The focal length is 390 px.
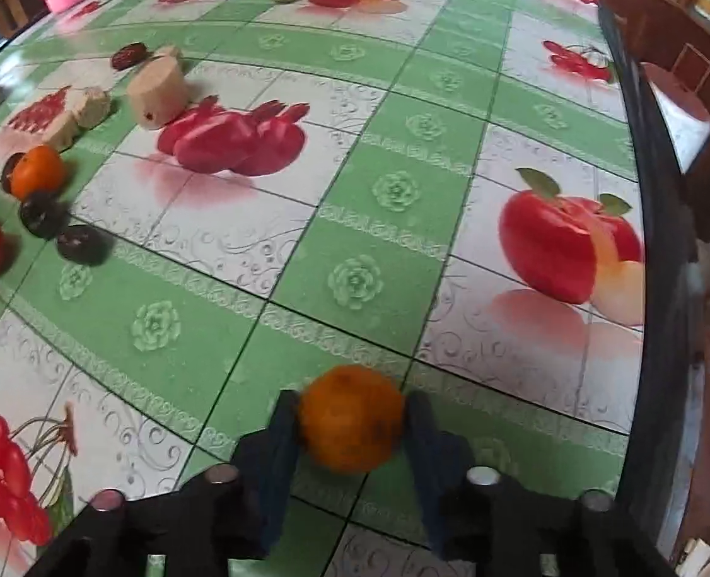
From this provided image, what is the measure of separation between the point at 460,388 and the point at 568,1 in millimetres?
439

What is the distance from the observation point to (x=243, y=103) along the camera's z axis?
195 mm

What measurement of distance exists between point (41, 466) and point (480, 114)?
27.4cm

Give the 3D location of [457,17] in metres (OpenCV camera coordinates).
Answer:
(0.084, -0.220, 0.252)

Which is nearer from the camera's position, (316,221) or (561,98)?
(316,221)

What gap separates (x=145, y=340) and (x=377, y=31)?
247mm

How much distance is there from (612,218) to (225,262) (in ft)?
0.60

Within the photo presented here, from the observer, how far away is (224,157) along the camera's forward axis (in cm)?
17.5

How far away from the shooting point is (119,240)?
0.509ft

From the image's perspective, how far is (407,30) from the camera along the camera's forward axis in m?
0.23

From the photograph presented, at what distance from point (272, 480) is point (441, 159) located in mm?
154

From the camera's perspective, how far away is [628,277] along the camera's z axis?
146mm

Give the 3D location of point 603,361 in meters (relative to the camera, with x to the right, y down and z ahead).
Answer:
(0.100, 0.028, 0.131)

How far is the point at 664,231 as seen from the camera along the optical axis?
6.09 inches

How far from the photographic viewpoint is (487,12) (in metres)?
0.26

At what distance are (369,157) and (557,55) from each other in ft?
0.67

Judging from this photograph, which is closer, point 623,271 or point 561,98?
point 623,271

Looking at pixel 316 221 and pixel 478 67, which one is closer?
pixel 316 221

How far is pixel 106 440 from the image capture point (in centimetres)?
11.6

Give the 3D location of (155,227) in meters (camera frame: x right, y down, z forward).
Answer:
(-0.090, -0.028, 0.158)

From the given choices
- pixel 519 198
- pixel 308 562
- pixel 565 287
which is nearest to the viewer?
pixel 308 562

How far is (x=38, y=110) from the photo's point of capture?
8.36 inches

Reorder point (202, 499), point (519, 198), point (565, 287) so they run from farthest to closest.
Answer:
1. point (519, 198)
2. point (565, 287)
3. point (202, 499)
